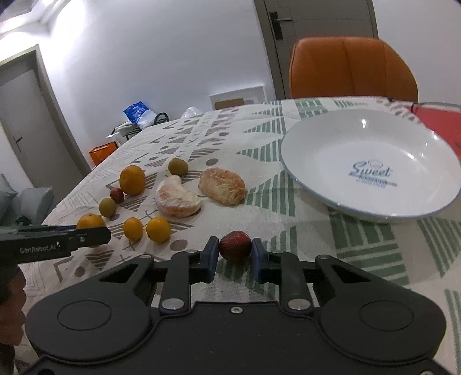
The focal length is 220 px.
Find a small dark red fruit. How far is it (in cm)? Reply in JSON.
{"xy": [234, 250], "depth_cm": 14.2}
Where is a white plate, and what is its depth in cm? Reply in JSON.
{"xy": [372, 144], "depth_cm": 23.7}
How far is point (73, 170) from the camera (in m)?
2.212
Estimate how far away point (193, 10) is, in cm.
121.3
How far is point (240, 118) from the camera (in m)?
0.418
